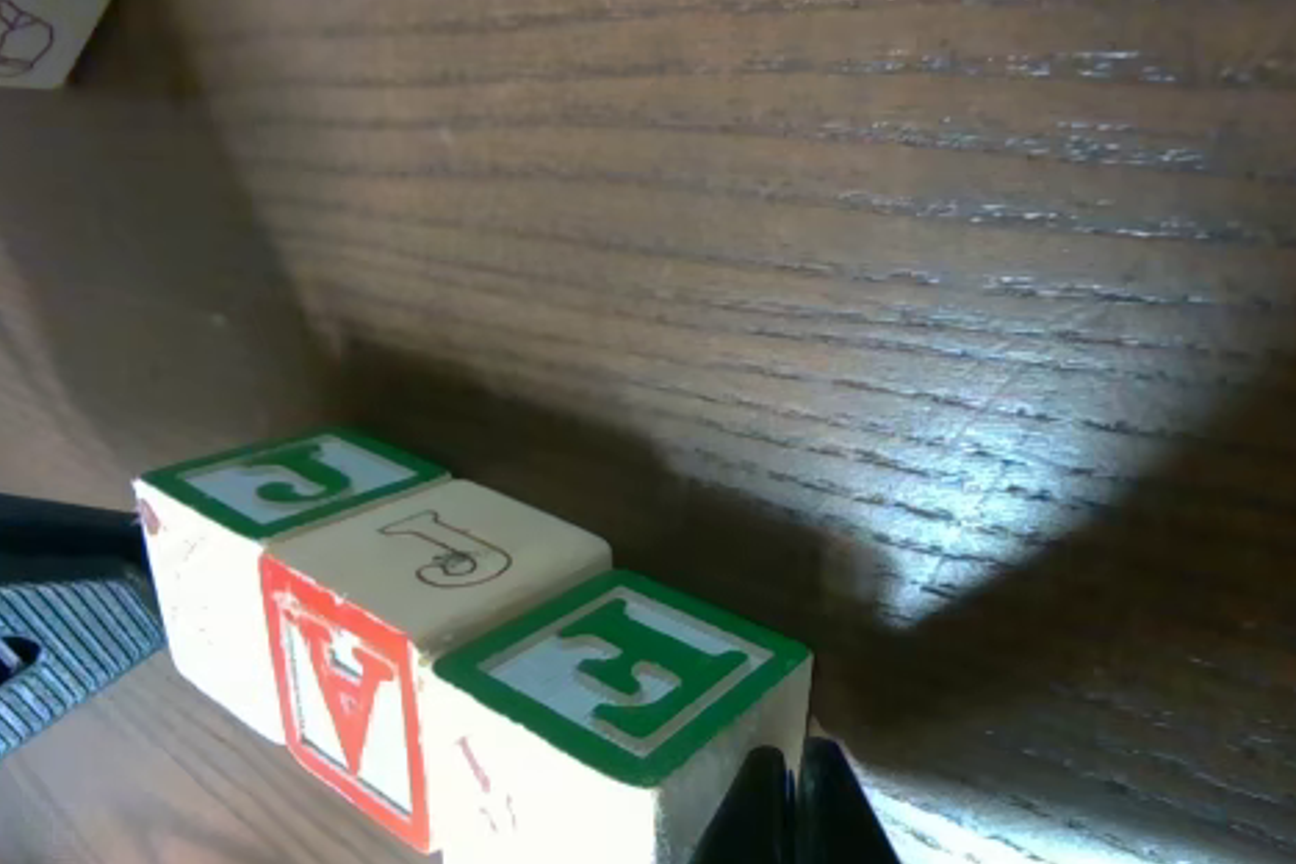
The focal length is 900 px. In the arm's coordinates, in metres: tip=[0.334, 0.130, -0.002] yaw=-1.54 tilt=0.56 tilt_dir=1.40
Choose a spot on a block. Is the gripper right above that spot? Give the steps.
Block: at (607, 702)
Spot straight below the gripper: (827, 762)
Offset right in the picture ≈ -0.013 m
Offset up in the picture ≈ 0.015 m
Picture right, in the arm's axes = (cos(yaw), sin(yaw)) = (cos(-1.54), sin(-1.54)) = (0.031, -1.000)
Picture up, in the arm's axes = (-sin(yaw), cos(yaw)) = (1.000, 0.031)
Move = offset right × picture right + offset up × picture up = -0.013 × (0.031, -1.000) + 0.015 × (1.000, 0.031) = (0.015, 0.013) m
Goal = tip + move = (0.334, 0.130) + (0.015, 0.013) = (0.349, 0.143) m
Distance to move = √(0.015² + 0.013²) = 0.01985 m
Lined up (within 0.02 m)? 0.01985 < 0.02, so yes
